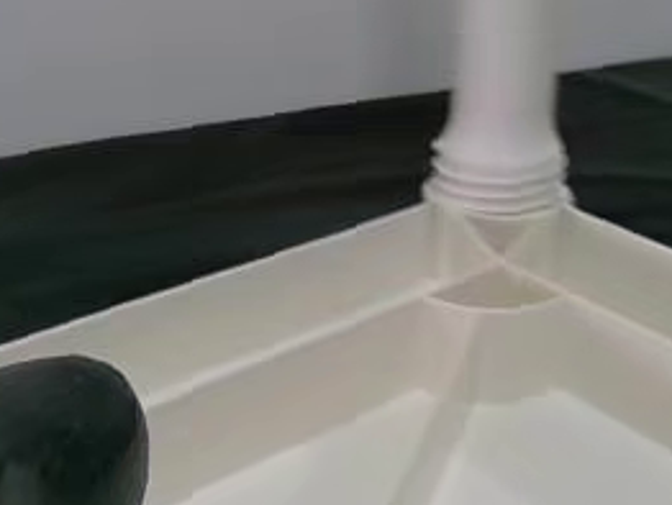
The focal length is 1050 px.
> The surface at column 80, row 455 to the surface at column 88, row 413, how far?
About 0.004 m.
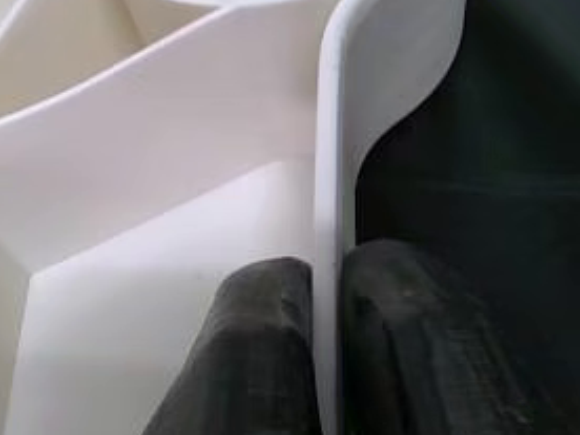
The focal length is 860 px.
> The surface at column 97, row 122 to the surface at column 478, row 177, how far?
About 0.058 m.
